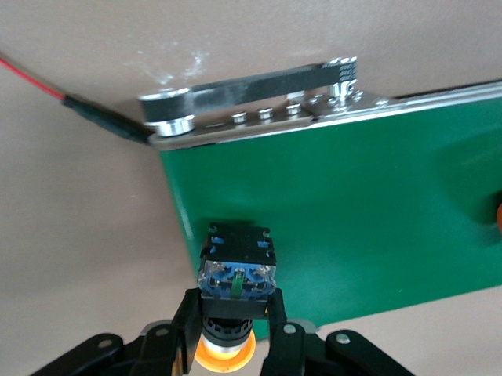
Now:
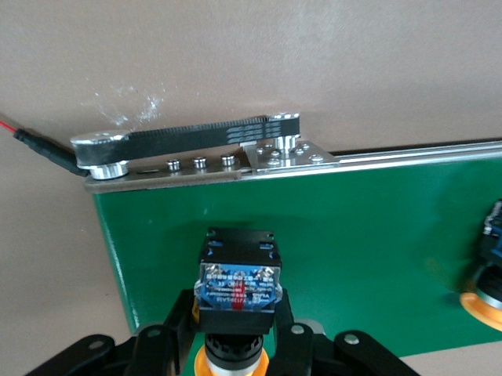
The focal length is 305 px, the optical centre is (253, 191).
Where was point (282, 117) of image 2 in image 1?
[338, 62]
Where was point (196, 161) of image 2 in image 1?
[261, 112]
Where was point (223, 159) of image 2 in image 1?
[288, 108]
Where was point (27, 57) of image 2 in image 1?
[67, 16]
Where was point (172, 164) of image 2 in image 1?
[237, 116]
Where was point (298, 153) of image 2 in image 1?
[355, 100]
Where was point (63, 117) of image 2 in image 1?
[107, 80]
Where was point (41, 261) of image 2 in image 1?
[96, 229]
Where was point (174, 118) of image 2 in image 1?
[220, 73]
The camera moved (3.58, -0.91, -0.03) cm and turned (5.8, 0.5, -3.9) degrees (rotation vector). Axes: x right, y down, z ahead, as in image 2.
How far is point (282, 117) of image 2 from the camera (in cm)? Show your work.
Same point in image 1: (338, 62)
Lens distortion: small
With the camera's turn undone = (338, 62) rotated by (-5.8, -0.5, 3.9) degrees = (339, 103)
Disparity in x = 339 - 282 = 57 px
Pixels from centre = 339 - 253 = 86 px
Depth = (focal length × move right - pixels from centre × move ahead) / disparity = (305 × 3.58 - 86 × (-0.03)) / 57 = (1091.9 - (-2.58)) / 57 = 1094.48 / 57 = 19.2 cm
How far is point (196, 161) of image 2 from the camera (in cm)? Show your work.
Same point in image 1: (261, 112)
Lens distortion: small
With the camera's turn undone = (261, 112) rotated by (-5.8, -0.5, 3.9) degrees = (262, 145)
Disparity in x = 262 - 196 = 66 px
Pixels from centre = 262 - 253 = 9 px
Depth = (focal length × move right - pixels from centre × move ahead) / disparity = (305 × 3.58 - 9 × (-0.03)) / 66 = (1091.9 - (-0.27)) / 66 = 1092.17 / 66 = 16.5 cm
